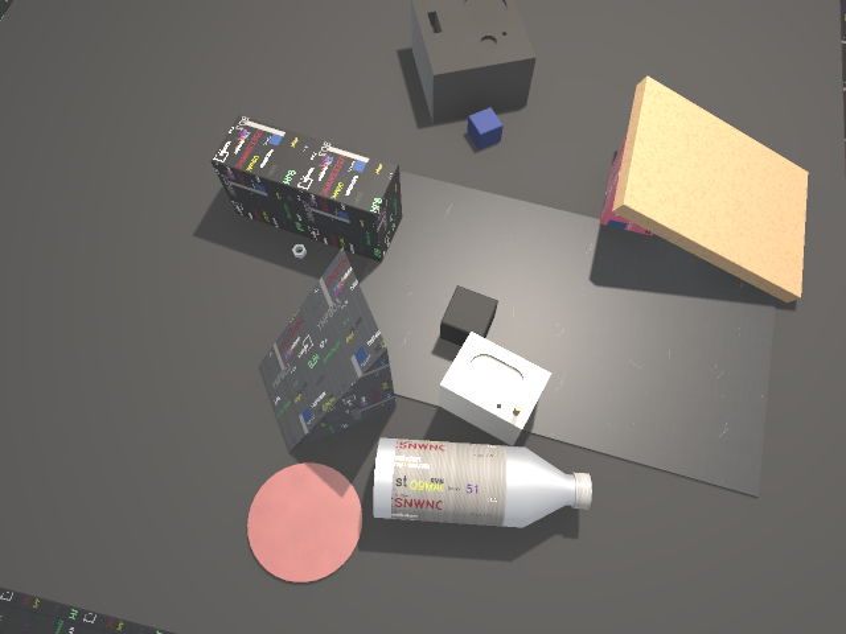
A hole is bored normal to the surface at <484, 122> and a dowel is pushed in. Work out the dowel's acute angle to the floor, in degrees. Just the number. 89
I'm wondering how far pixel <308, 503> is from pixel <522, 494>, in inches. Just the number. 7.7
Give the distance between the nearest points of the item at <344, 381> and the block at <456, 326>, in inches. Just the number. 2.6
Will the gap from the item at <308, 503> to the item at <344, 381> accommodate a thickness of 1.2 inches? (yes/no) No
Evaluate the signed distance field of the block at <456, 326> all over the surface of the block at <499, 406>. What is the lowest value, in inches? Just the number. 0.3
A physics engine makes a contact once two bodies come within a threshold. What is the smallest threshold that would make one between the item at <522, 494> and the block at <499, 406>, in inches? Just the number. 0.3
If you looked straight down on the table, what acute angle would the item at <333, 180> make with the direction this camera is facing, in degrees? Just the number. 69
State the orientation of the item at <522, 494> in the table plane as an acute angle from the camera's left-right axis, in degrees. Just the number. 4
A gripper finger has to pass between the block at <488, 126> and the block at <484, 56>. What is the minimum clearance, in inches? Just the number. 0.6
